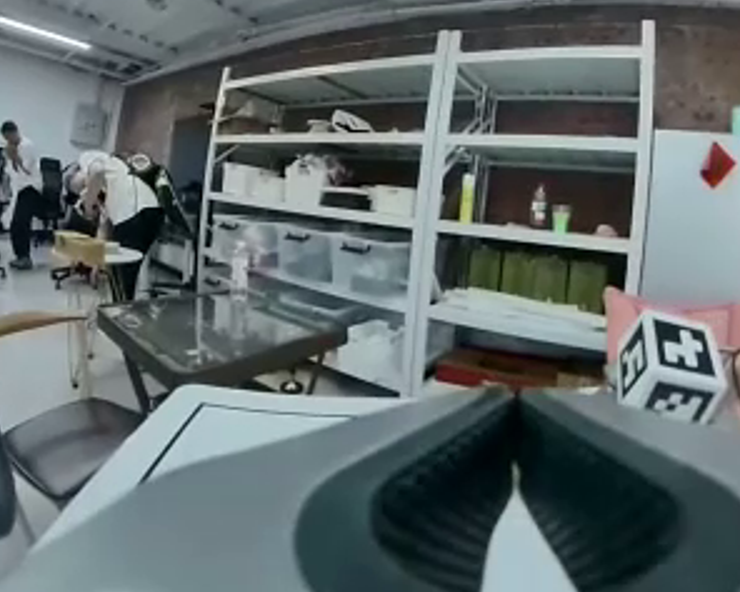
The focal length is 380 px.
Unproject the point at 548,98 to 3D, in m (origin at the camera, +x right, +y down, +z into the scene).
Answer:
(1.034, -1.189, 1.882)

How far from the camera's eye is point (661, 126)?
153.1 cm

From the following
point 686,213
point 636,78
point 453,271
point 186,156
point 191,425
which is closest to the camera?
point 191,425

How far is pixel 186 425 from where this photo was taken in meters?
0.490

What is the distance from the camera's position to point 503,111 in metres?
2.081

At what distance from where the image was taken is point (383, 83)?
224.6 cm

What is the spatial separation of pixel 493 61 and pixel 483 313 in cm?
124.8

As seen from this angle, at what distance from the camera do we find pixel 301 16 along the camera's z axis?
131.55 inches

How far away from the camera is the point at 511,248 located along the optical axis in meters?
1.890

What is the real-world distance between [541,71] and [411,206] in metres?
0.983

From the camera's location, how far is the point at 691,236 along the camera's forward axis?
1.127 meters

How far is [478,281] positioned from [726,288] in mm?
1224

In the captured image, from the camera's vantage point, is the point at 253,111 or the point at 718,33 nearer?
the point at 718,33

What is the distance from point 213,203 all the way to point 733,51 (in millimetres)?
4101

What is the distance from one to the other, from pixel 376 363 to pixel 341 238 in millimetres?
676

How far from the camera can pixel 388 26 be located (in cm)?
256.5

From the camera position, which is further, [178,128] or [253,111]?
[178,128]

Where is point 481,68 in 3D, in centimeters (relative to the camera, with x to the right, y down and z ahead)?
(51.8, -117.2, 165.6)

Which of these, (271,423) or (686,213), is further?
(686,213)

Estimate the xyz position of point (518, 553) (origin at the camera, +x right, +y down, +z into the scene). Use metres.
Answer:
(0.115, 0.244, 0.312)

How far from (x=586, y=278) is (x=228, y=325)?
1536mm

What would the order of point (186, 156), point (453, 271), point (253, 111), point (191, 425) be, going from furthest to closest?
point (186, 156) → point (253, 111) → point (453, 271) → point (191, 425)

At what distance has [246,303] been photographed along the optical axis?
1552 millimetres
